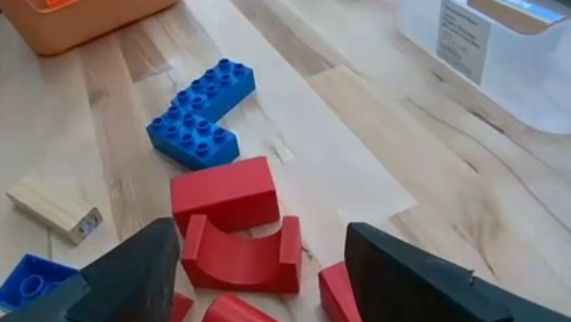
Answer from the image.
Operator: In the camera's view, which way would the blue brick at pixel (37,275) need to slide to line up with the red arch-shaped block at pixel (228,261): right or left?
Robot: right
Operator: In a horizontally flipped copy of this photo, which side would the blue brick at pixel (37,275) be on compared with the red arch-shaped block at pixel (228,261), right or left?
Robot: right
